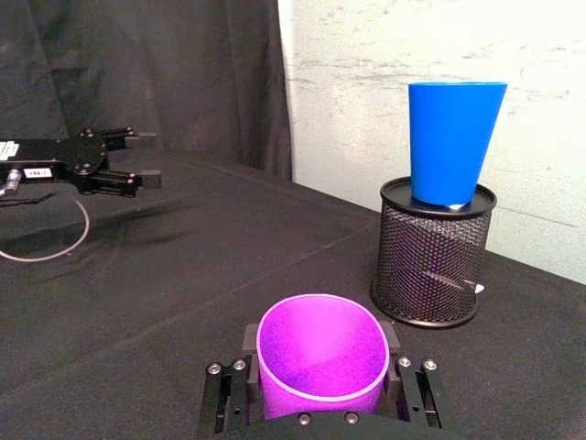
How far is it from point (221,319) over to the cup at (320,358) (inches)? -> approximately 5.8in
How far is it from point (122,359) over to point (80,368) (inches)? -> approximately 1.1in
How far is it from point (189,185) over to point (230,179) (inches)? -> approximately 3.0in
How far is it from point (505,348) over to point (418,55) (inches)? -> approximately 23.3in
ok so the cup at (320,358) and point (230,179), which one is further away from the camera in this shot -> point (230,179)
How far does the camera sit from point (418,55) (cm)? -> approximately 68.0cm
